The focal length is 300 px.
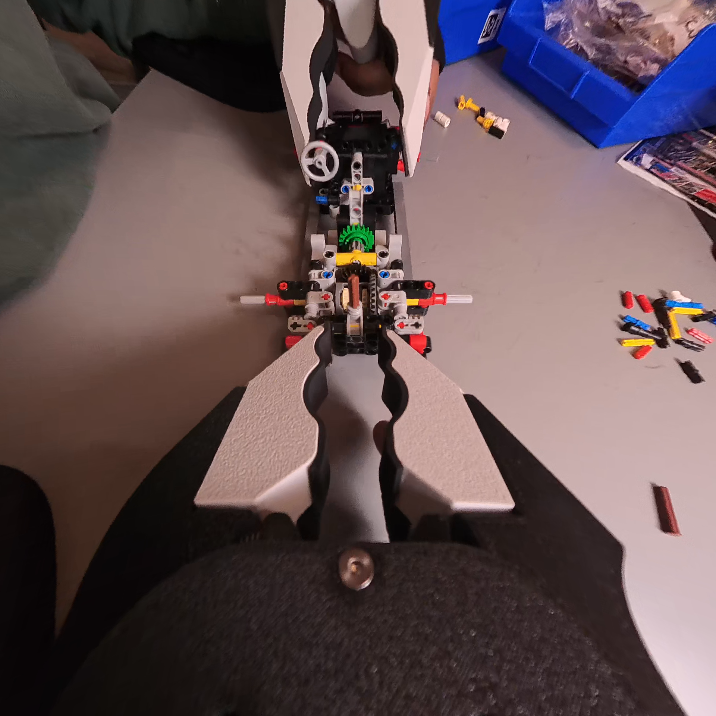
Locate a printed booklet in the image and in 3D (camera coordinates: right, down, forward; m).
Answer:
[674, 166], at (0.360, -0.218, 0.342)

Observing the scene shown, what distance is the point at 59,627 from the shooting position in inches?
4.50

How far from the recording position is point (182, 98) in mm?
283

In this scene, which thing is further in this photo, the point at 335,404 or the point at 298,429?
the point at 335,404

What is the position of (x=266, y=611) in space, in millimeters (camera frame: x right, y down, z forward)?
(-14, 38, 45)

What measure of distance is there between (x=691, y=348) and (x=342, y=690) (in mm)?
305

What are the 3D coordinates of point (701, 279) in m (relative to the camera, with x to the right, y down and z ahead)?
(0.294, -0.067, 0.257)

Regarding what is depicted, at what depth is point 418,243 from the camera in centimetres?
23.5

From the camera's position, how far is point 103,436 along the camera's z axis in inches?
5.74

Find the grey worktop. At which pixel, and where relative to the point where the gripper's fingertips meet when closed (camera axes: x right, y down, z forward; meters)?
(542, 240), offset (0.157, -0.086, 0.103)

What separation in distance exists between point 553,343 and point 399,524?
15.8 cm

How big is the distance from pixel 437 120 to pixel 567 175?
14.5 cm

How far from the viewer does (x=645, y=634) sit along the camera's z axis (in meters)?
0.136

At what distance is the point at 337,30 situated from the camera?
8.40 inches

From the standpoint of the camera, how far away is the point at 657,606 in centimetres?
14.2

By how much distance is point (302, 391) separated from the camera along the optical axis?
0.094 m

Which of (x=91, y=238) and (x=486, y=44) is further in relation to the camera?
(x=486, y=44)

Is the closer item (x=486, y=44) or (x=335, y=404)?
(x=335, y=404)

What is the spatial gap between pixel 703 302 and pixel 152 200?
437 millimetres

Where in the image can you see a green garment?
(42, 128)
